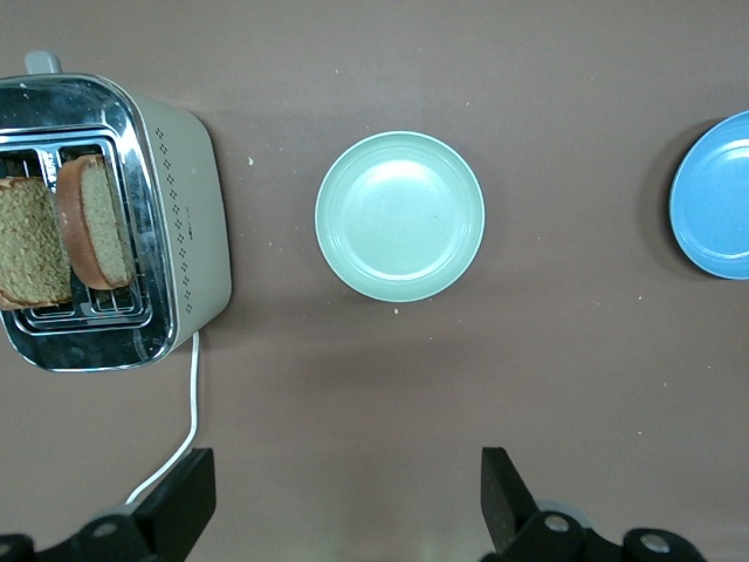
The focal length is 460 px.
**Question:** Tell me the sideways offset of the slice near (x=91, y=225) relative to the end effector. [centimetres] Round it.
**Answer:** 20 centimeters left.

**Question:** What 3D move, in the hand's own frame, puts the fingertips on the toaster near (x=59, y=117)? [centimetres] Round it.
**Answer:** 24 centimeters left; 18 centimeters up; 20 centimeters forward.

**Question:** how far forward must the claw go to be level with the slice near (x=91, y=225)
[centimetres] Round it.
**Answer:** 18 centimeters.

